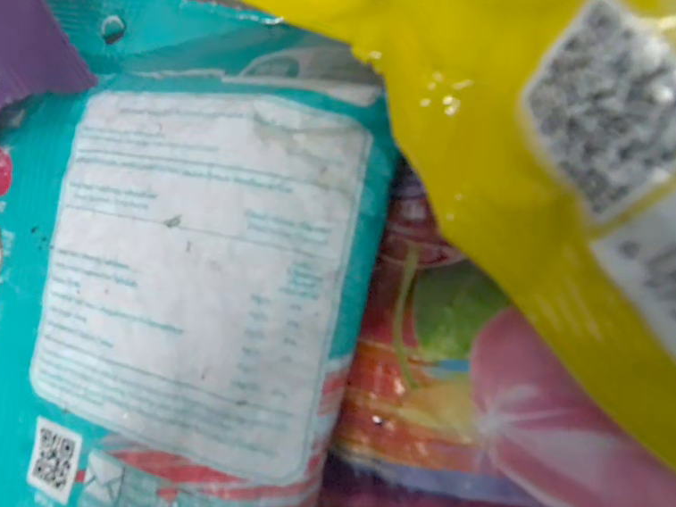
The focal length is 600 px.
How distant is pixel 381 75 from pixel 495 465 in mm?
56

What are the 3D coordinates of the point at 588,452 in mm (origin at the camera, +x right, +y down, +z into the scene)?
(32, 25, 89)

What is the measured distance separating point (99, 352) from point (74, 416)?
0.043 ft

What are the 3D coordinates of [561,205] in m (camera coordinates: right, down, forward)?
(0.022, -0.005, 0.071)

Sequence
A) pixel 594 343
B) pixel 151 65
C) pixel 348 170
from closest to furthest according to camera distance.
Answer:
1. pixel 594 343
2. pixel 348 170
3. pixel 151 65

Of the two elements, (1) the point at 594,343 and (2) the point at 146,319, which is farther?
(2) the point at 146,319

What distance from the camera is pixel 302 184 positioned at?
97 millimetres

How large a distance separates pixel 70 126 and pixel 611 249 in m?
0.094

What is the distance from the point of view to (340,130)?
0.097m

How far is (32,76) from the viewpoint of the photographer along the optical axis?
0.357ft

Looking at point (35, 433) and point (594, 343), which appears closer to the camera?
point (594, 343)

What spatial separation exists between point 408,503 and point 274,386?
0.029 meters

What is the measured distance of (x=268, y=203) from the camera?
97mm

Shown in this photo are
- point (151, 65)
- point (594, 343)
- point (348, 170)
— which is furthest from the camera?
point (151, 65)

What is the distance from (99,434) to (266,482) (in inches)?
1.24

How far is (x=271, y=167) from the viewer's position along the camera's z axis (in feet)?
0.320

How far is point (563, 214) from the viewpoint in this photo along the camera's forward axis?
72mm

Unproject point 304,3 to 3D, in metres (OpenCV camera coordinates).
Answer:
(-0.006, -0.034, 0.089)

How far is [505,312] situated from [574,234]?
0.024 metres

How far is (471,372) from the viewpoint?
0.096m

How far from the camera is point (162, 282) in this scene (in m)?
0.100

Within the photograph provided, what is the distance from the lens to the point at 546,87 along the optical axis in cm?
6.8

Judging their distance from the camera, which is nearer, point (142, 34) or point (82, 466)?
point (82, 466)
